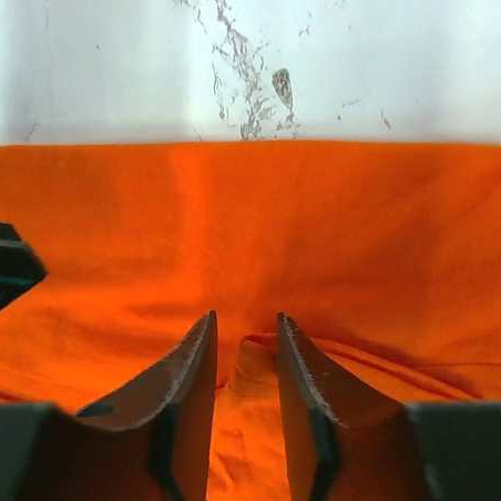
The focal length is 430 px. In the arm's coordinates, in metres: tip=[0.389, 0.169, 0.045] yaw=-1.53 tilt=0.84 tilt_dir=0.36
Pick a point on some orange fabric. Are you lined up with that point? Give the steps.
Orange fabric: at (445, 267)
Going straight down, the gripper lands at: (267, 313)
Offset right in the image ≈ 0.064 m
Offset up in the image ≈ 0.020 m
Image right, in the arm's axes = (cos(yaw), sin(yaw)) = (cos(-1.53), sin(-1.53)) = (0.041, -0.999)
Image up, in the arm's axes = (-sin(yaw), cos(yaw)) = (0.999, 0.041)
Move = offset right × image right + offset up × image up = 0.064 × (0.041, -0.999) + 0.020 × (0.999, 0.041) = (0.023, -0.063) m
Goal = tip + move = (0.389, 0.169) + (0.023, -0.063) = (0.412, 0.106) m
Distance to move = √(0.023² + (-0.063)²) = 0.067 m
Lined up (within 0.02 m)? 0.067 ≥ 0.02, so no
